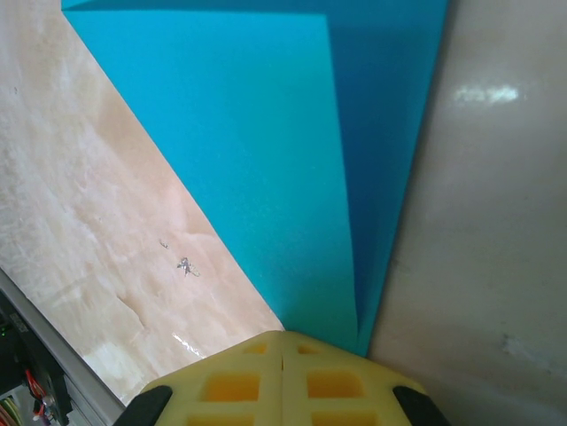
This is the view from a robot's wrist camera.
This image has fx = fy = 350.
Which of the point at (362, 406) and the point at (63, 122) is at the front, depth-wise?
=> It looks like the point at (362, 406) is nearer.
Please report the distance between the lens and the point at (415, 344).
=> 6.6 cm or so.
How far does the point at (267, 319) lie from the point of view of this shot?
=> 9.5 cm, roughly.
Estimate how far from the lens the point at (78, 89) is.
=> It's about 13.2 cm away.
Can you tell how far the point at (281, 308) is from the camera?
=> 8.6 cm.
